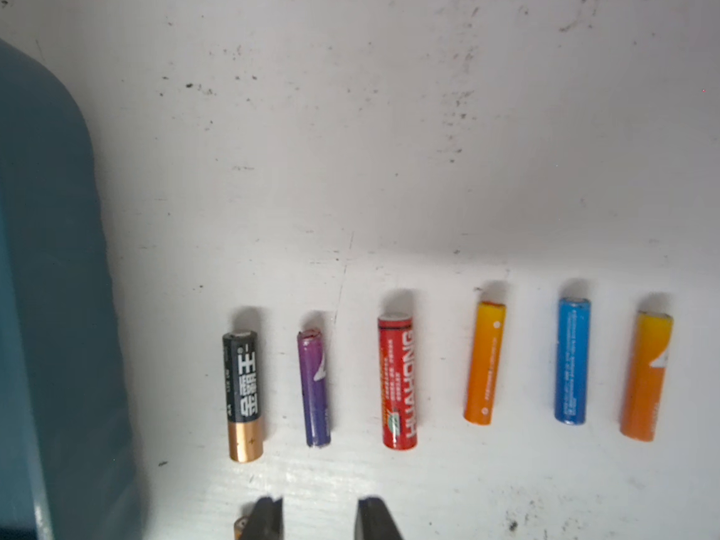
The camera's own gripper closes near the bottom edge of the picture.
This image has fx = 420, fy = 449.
The distance separating the orange battery at <652, 338> from the fingertips is 13.4 centimetres.
The distance separating the red battery at <397, 341> from the fingertips is 7.3 centimetres.
The distance separating the dark blue battery at <572, 307> from the fingertips is 11.5 centimetres.
